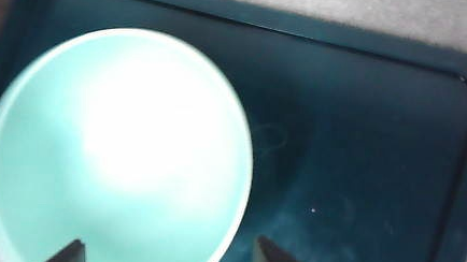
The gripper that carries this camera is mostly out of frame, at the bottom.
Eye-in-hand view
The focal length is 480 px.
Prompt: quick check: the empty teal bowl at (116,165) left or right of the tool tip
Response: left

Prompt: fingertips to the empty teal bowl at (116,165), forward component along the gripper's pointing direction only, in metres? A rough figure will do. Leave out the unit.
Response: 0.13

